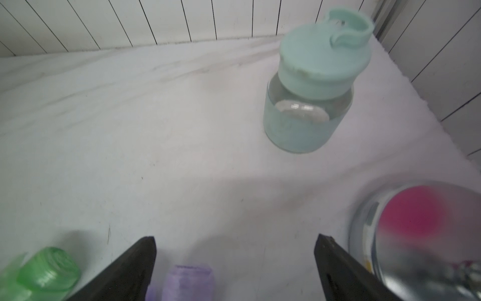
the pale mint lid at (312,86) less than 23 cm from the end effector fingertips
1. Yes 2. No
1
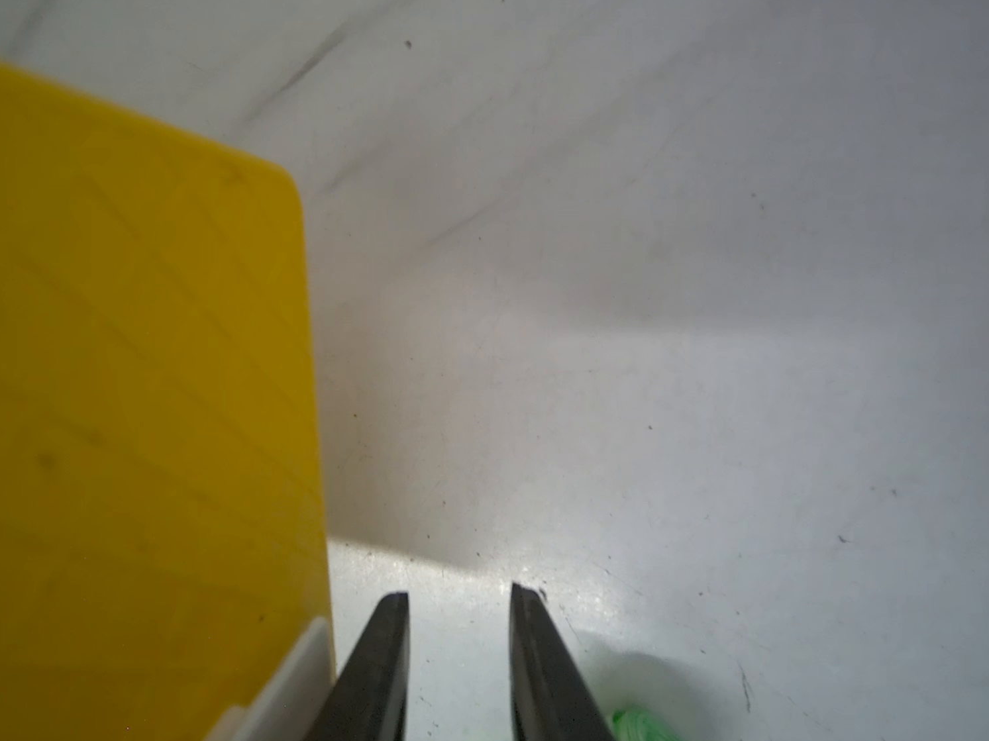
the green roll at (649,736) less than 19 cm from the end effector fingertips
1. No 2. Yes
2
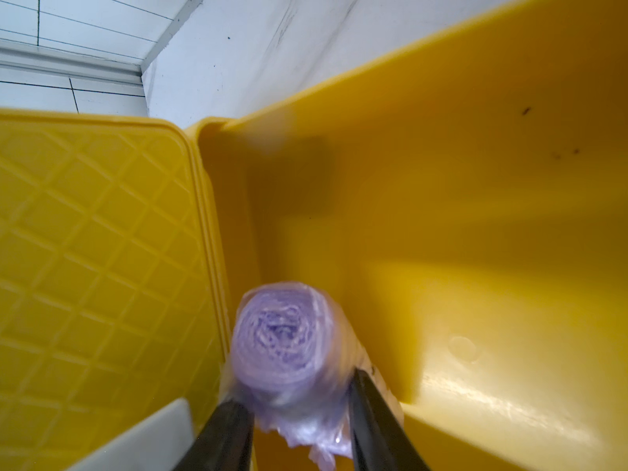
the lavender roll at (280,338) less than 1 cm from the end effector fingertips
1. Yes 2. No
2
